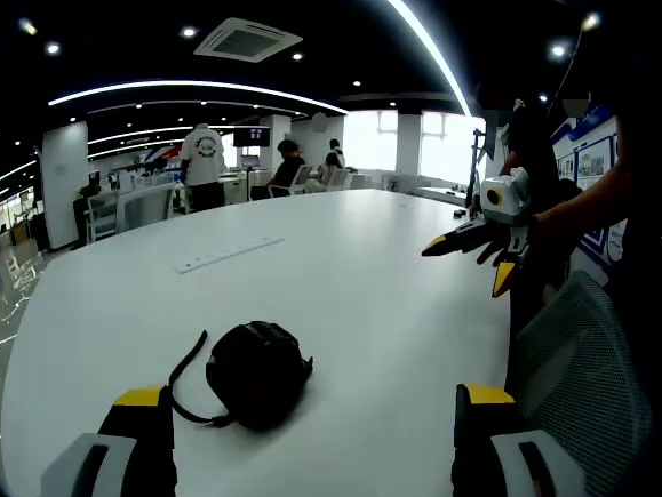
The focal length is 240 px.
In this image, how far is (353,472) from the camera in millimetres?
133

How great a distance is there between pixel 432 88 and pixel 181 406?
571.0 centimetres

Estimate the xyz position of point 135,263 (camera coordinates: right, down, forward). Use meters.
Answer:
(-0.494, 0.025, 0.470)

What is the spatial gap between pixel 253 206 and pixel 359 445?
3.467 feet

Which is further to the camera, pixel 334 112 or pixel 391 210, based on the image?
pixel 334 112

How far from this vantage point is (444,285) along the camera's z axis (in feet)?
1.464

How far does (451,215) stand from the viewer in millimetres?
1208

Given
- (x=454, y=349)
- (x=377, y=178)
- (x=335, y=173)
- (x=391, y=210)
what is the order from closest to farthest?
(x=454, y=349) → (x=391, y=210) → (x=335, y=173) → (x=377, y=178)

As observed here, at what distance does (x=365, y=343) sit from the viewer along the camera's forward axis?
290 mm

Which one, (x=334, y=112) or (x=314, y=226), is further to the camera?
(x=334, y=112)

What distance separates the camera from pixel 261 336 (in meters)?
0.176

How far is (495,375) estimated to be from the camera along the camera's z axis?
222 mm

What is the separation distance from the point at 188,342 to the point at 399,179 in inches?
223.17

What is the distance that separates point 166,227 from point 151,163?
5824 mm

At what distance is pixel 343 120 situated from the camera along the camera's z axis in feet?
20.138

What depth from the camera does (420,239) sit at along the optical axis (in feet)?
2.396

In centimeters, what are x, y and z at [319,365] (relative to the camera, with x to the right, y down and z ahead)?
(-1.3, 13.1, 25.1)

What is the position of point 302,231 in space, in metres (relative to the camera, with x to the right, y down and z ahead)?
(-0.086, -0.052, 0.727)

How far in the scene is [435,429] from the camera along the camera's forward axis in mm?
168

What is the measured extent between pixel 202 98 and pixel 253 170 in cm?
244.5

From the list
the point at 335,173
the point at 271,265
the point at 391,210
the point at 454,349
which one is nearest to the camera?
the point at 454,349
